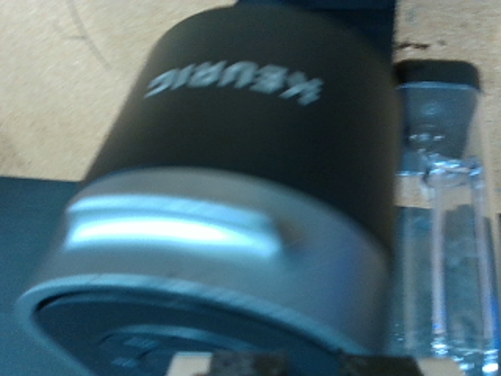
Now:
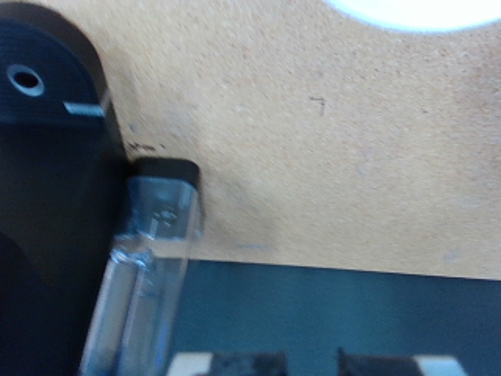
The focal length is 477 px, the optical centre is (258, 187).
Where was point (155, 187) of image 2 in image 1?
[429, 96]
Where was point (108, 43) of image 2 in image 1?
out of view
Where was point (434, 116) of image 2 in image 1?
out of view
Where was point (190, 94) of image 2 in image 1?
out of view
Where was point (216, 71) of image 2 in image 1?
out of view
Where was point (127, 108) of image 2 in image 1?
out of view
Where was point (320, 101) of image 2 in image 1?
out of view
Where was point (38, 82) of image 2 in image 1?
out of view
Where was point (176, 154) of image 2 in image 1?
[454, 54]
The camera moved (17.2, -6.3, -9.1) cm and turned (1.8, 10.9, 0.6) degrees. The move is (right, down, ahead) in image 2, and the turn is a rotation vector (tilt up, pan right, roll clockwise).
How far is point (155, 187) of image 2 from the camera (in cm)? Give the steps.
Match in image 1: (429, 96)
Lens distortion: small
Corrected for the turn = (429, 96) rotated by (-1.8, -10.9, -0.6) degrees = (331, 114)
Parallax in x = 331 - 155 = 176 px
Pixels from centre = 331 - 258 = 73 px
Depth = (focal length · move right - pixels from centre · move ahead) / parallax = (477 · 17.2 - 73 · (-9.1)) / 176 = (8204.4 - (-664.3)) / 176 = 8868.7 / 176 = 50.4 cm
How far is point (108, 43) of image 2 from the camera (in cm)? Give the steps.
Match in image 1: out of view, so can't triangulate
Depth by eye ≈ 41.5 cm
